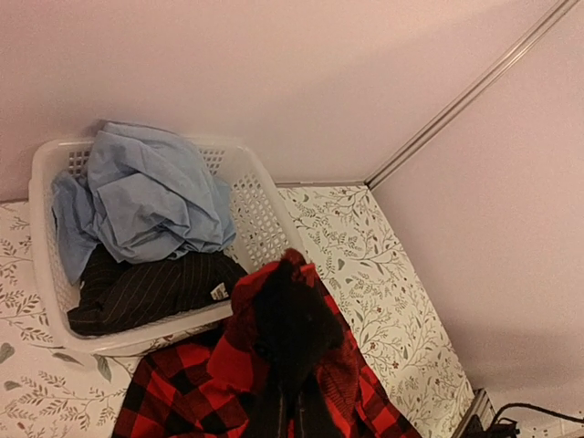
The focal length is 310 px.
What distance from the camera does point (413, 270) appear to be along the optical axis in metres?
0.80

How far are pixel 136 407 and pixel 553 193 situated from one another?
89.7cm

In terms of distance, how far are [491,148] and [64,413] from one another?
0.97 metres

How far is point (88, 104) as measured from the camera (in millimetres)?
299

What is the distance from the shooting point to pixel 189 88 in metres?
0.36

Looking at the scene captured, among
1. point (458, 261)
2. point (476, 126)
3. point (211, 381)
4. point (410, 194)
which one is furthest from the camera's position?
point (410, 194)

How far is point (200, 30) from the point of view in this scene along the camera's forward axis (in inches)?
11.54

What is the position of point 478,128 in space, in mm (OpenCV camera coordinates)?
(493, -226, 685)

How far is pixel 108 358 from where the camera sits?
0.31 metres

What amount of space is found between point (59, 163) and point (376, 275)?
0.65m

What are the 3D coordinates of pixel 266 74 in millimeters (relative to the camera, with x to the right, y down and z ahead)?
(-31, -194, 400)

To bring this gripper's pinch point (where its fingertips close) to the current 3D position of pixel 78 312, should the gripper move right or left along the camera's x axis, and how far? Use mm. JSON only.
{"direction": "left", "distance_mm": 212}

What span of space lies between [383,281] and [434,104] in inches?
17.82

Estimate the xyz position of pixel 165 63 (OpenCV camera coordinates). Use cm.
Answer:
(-14.2, -17.4, 31.0)

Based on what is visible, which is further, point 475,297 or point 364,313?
point 475,297

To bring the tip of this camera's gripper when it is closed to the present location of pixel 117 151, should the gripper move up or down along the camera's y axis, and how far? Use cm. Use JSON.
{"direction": "up", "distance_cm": 12.6}

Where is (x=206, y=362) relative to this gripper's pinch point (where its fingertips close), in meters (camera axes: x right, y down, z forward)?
(-0.106, 0.137, 0.265)

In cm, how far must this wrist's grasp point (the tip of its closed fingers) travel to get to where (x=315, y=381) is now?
1.8

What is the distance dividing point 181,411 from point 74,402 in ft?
0.43

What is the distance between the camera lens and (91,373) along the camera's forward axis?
0.29 meters

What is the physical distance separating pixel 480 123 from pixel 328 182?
0.44 m

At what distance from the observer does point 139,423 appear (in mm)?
283

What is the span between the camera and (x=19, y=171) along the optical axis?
1.011 feet

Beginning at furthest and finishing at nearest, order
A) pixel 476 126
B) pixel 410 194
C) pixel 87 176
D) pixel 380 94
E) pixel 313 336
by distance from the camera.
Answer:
pixel 410 194, pixel 476 126, pixel 380 94, pixel 87 176, pixel 313 336

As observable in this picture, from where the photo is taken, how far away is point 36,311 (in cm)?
28.3

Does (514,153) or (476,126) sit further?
(476,126)

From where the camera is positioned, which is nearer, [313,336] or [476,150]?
[313,336]
